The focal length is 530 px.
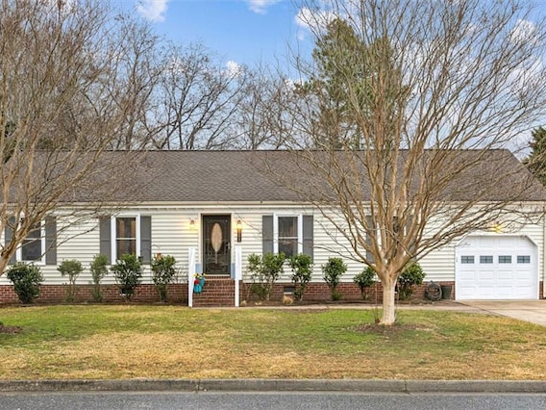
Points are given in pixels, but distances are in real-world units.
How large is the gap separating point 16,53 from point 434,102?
7.10 metres

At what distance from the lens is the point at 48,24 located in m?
9.19

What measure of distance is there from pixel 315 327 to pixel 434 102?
480 cm

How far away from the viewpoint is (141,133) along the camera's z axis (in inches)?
977

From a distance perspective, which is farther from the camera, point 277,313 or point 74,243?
point 74,243

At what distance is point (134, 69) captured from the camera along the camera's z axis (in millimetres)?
10881

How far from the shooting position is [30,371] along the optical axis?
6.89 meters

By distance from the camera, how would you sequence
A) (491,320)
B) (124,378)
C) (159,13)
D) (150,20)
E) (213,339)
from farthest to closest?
(150,20), (159,13), (491,320), (213,339), (124,378)

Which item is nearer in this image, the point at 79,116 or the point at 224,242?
the point at 79,116

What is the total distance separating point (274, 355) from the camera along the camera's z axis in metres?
7.90

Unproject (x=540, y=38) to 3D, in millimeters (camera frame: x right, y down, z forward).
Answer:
(4399, -2725, 8790)

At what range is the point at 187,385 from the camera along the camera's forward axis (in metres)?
6.44

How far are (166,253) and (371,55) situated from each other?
32.2ft

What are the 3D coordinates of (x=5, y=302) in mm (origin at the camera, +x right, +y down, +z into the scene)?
(-8010, 2919, 15858)

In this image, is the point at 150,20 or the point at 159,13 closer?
the point at 159,13

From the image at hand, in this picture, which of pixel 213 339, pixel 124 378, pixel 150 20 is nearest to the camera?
pixel 124 378

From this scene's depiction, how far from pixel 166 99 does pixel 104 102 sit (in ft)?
75.0

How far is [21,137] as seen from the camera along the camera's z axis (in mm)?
9110

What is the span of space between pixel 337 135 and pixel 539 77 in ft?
11.2

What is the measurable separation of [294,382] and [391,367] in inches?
60.1

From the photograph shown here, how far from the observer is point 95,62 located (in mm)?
9970

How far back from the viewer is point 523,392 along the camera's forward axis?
6469 mm

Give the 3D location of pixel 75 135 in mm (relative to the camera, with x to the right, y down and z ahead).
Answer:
(-3960, -1397, 10636)
